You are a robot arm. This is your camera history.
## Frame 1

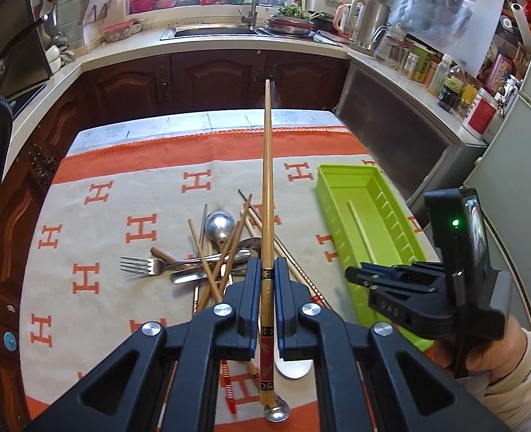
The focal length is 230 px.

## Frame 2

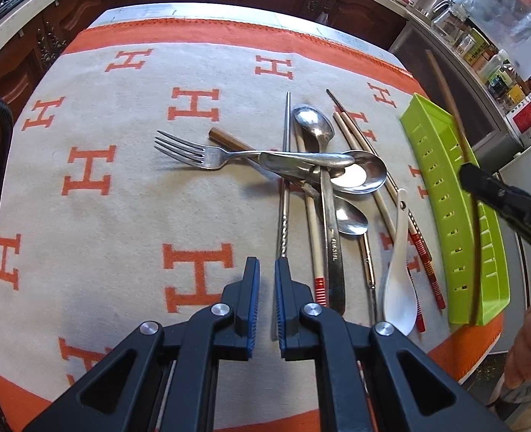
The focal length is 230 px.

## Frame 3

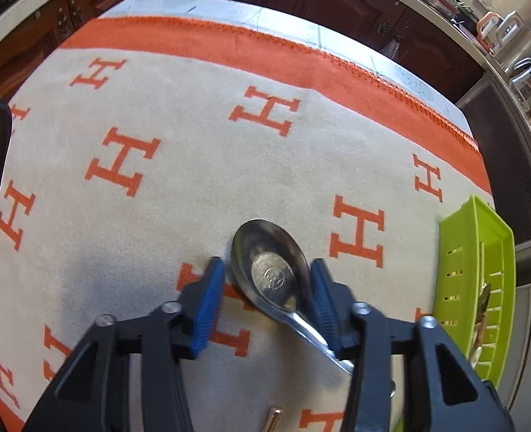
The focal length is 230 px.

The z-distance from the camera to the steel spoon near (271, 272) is 0.122 meters.
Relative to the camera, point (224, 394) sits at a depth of 0.106 meters.
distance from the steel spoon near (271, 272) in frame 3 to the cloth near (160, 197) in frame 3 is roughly 0.080 meters
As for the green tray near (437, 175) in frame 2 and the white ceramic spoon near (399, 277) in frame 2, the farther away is the green tray.
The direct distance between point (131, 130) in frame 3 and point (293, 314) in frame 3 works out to 0.163 meters.
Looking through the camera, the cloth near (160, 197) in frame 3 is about 0.134 meters away.
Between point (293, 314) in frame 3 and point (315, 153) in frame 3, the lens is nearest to point (293, 314) in frame 3.
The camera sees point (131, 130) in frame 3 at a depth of 0.143 meters.
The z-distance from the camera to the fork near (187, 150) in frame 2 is 0.166 meters.
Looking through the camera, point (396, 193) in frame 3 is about 0.177 meters away.
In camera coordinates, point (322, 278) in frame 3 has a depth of 0.104 meters.
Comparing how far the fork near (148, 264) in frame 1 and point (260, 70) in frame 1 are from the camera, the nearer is the fork near (148, 264) in frame 1.
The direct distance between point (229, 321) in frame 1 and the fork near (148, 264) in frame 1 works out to 0.232 meters.
